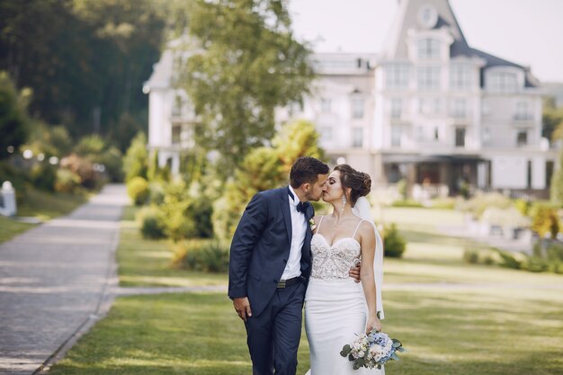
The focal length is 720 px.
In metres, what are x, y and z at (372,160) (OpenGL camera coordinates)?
(7.66, 2.26, -60.47)

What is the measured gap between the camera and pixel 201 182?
25.8 metres

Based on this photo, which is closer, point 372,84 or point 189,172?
point 189,172

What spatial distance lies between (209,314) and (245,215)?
19.4 feet

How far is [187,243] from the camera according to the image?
18.1 m

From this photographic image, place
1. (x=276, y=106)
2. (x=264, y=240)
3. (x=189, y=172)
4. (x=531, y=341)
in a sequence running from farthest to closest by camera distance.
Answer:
(x=189, y=172) > (x=276, y=106) > (x=531, y=341) > (x=264, y=240)

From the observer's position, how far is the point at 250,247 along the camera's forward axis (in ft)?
17.3

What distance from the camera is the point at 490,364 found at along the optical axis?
7.98m

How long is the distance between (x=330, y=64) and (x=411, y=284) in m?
50.0

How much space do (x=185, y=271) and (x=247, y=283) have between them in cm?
1155

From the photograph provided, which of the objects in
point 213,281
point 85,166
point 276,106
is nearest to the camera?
point 213,281

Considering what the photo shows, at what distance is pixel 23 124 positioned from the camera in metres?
33.4

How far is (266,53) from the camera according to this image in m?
23.9

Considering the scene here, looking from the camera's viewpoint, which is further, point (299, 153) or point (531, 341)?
point (299, 153)

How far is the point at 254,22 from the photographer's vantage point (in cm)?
2466

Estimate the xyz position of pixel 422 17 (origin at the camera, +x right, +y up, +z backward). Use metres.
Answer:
(11.36, 13.72, -58.16)

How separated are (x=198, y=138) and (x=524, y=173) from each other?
1633 inches

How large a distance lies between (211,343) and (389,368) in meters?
2.25

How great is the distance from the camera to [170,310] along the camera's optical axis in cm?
1113

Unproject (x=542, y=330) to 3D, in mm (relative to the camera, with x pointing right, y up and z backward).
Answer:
(3779, -2069, -10422)

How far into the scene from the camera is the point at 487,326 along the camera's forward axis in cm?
1066

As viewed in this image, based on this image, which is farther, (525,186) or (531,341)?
(525,186)

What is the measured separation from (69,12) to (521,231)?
2179 inches
